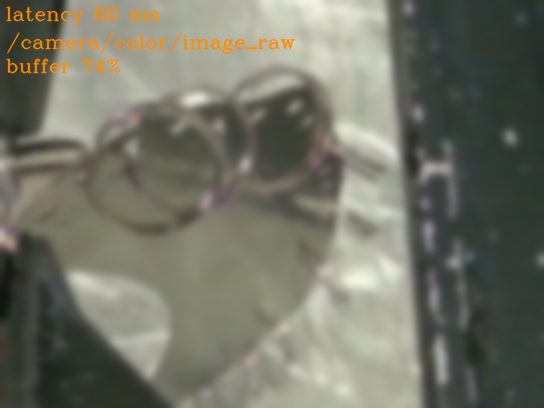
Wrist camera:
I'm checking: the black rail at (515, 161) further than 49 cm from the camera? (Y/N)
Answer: N
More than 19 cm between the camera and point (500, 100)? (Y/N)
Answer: Y
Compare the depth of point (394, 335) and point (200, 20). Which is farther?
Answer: point (200, 20)
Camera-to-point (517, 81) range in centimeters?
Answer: ~32.6 cm
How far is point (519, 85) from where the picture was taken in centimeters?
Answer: ~32.6 cm
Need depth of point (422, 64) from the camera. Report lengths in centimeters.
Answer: ~33.7 cm
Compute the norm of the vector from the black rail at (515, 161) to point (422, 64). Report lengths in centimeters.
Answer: ~4.6 cm
